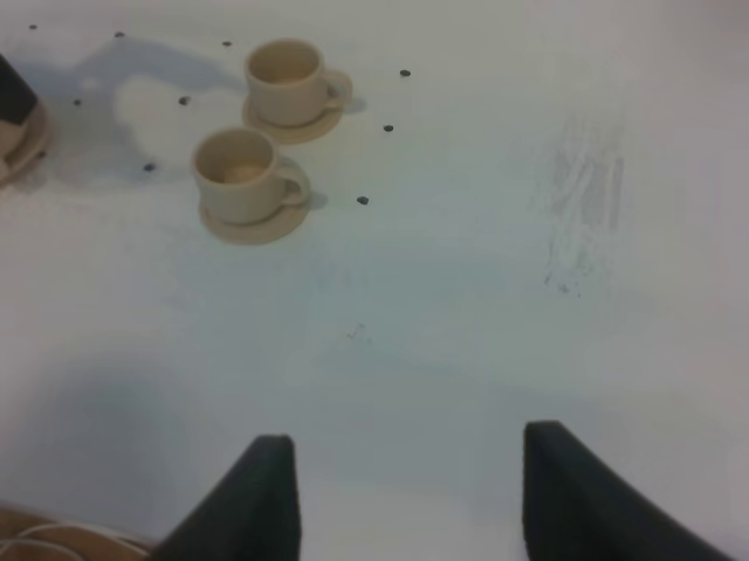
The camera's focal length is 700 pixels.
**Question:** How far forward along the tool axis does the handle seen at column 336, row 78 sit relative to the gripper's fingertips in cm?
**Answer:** The handle seen at column 336, row 78 is 44.0 centimeters ahead.

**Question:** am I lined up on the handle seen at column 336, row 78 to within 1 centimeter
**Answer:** no

